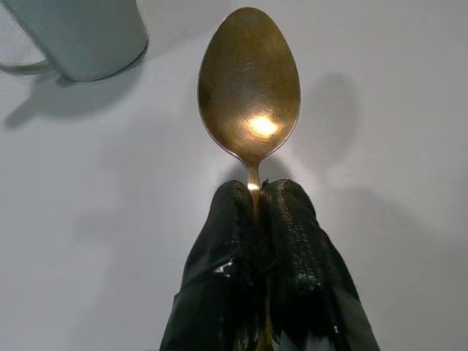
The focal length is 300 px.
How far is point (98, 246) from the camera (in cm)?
14.7
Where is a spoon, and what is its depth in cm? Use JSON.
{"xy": [250, 87], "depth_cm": 11.8}
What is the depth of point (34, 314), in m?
0.135
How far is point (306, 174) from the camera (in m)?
0.152
